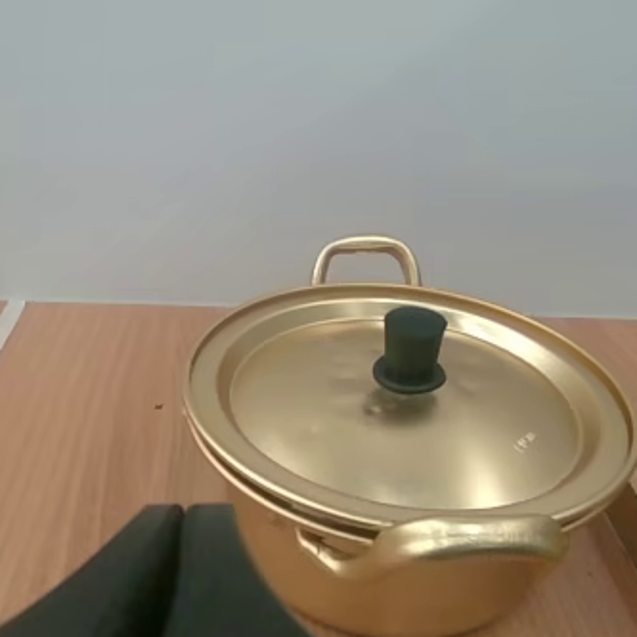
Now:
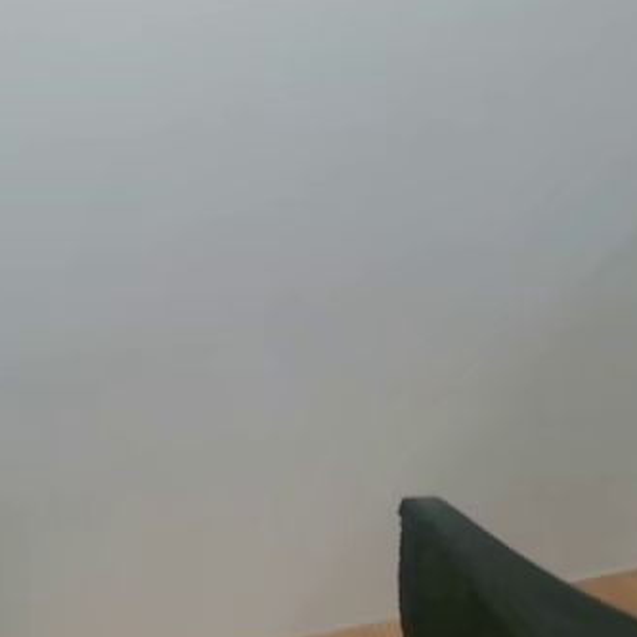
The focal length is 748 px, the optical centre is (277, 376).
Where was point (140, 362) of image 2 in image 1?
out of view
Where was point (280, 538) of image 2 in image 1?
[131, 168]
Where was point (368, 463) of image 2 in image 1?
[263, 98]
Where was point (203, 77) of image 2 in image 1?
out of view
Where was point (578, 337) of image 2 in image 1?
[559, 4]
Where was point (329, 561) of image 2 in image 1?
[185, 215]
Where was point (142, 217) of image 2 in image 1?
out of view
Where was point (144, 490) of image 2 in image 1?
out of view
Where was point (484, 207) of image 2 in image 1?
out of view
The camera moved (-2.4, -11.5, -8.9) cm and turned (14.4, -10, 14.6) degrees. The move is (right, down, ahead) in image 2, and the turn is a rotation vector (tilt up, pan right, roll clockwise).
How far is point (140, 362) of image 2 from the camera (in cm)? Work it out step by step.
In image 1: out of view, so can't triangulate
Depth by eye ~ 51.6 cm
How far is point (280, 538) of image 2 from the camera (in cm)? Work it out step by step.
In image 1: (131, 168)
Lens distortion: small
With the camera's turn undone = (131, 168) rotated by (-14.4, 10, -14.6) degrees = (243, 387)
Disparity in y = 387 - 538 = -151 px
Pixels from centre = 387 - 376 = 11 px
Depth = (focal length * move down - pixels from centre * move ahead) / disparity = (748 * (-11.5) - 11 * (-8.9)) / (-151) = (-8602 - (-97.9)) / (-151) = -8504.1 / (-151) = 56.3 cm
